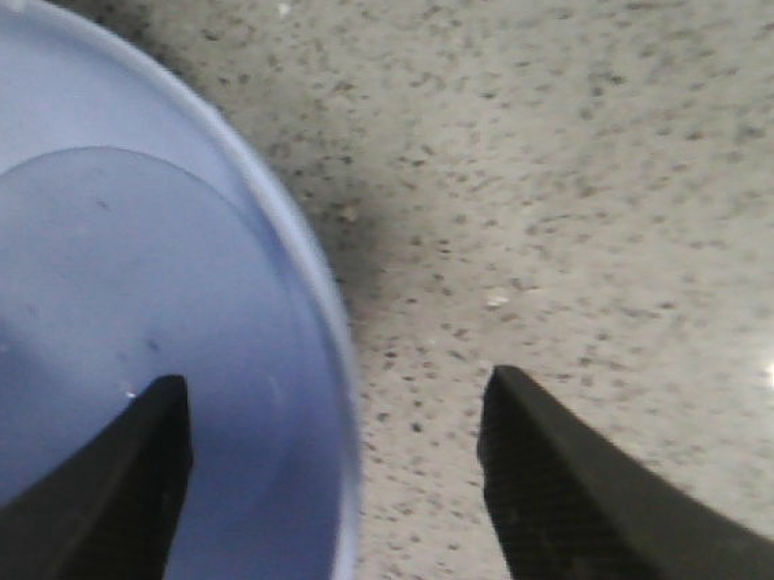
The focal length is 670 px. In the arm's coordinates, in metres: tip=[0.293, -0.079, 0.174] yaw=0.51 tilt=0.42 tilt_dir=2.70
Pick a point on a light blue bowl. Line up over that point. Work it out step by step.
Light blue bowl: pixel (51, 279)
Going straight down, the gripper lands at: (345, 419)
Error right in the image ≈ -0.091 m
Error up in the image ≈ 0.021 m
Image right, in the arm's axes = (cos(yaw), sin(yaw)) = (cos(0.51), sin(0.51)) = (0.873, 0.488)
Image up, in the arm's axes = (-sin(yaw), cos(yaw)) = (-0.488, 0.873)
Move = error right × image right + error up × image up = -0.091 × (0.873, 0.488) + 0.021 × (-0.488, 0.873) = (-0.090, -0.026) m
Goal = tip + move = (0.293, -0.079) + (-0.090, -0.026) = (0.203, -0.105) m
Length of the move = √((-0.090)² + (-0.026)²) = 0.094 m
Lined up before moving (within 0.02 m)? 0.094 ≥ 0.02, so no
